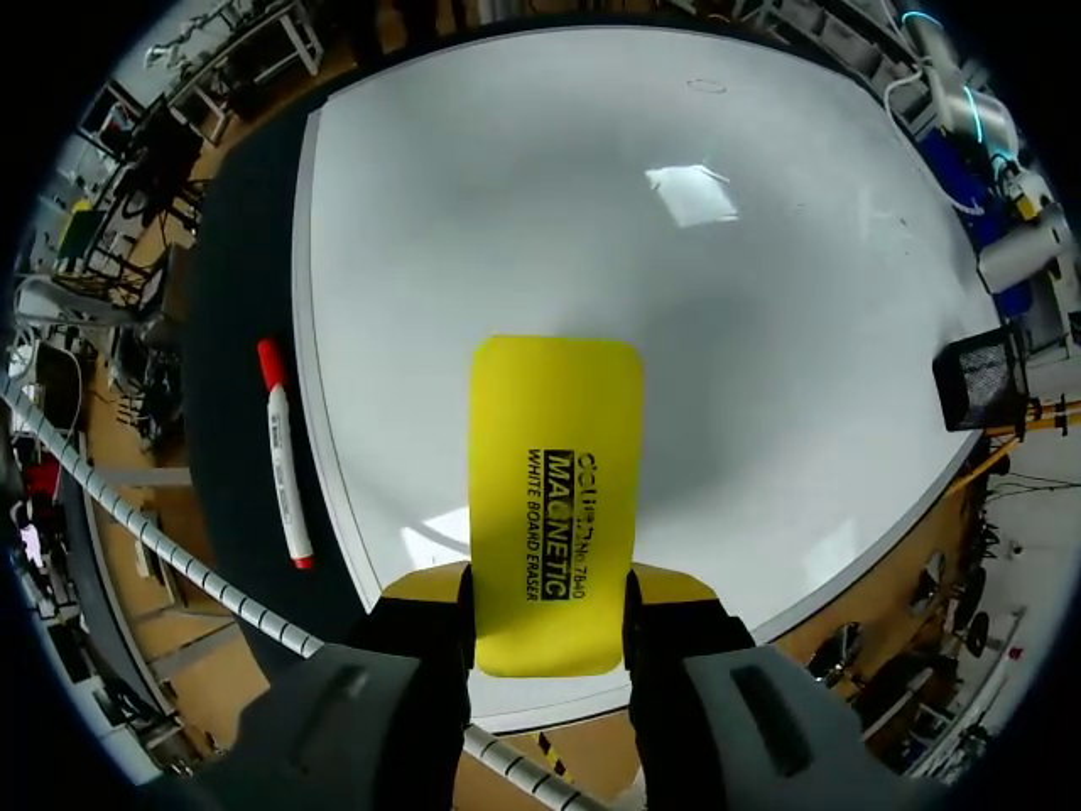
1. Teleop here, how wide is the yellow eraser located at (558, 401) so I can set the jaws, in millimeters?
43mm.
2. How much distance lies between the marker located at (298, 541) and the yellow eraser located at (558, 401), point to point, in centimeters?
19.1cm.
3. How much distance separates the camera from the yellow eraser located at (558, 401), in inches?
3.6in.
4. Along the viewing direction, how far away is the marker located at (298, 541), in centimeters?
16.7cm.
